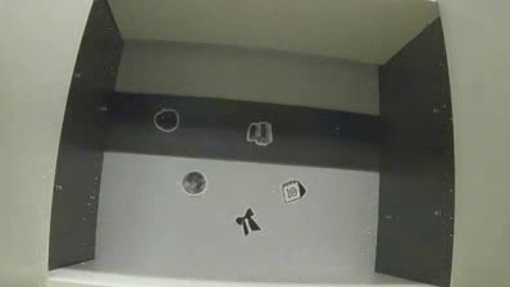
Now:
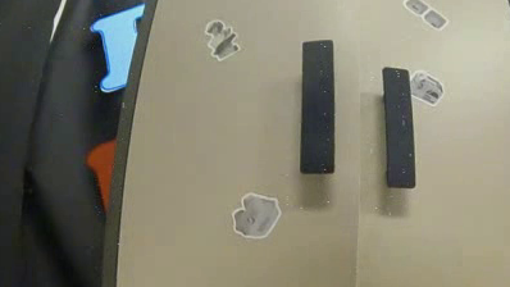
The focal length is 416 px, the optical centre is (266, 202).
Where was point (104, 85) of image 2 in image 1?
hidden
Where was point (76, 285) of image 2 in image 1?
hidden
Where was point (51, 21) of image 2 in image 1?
out of view
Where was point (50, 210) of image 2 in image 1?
out of view
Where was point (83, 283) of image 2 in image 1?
hidden
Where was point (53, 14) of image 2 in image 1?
out of view
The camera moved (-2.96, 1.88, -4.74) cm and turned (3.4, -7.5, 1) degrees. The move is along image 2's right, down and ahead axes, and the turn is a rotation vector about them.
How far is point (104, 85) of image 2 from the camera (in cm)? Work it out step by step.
Same point in image 1: hidden, so can't triangulate
Estimated depth ≈ 118.2 cm
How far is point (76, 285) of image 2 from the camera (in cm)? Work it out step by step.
Same point in image 1: hidden, so can't triangulate
Estimated depth ≈ 106.6 cm
